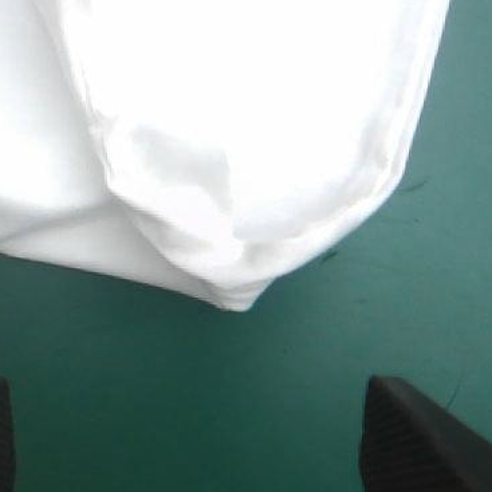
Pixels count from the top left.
(1) need to line up on the T-shirt located at [258, 95], how much each way
A: left 2.3 centimeters / down 4.7 centimeters
B: left 2.3 centimeters / up 4.7 centimeters
C: right 2.3 centimeters / up 4.7 centimeters
D: right 2.3 centimeters / down 4.7 centimeters
Solution: C: right 2.3 centimeters / up 4.7 centimeters
(2) how far do the fingers have to go forward to get to the T-shirt located at [258, 95]
A: 20.3 centimeters
B: 9.7 centimeters
C: 42.9 centimeters
D: 90.3 centimeters
Solution: B: 9.7 centimeters
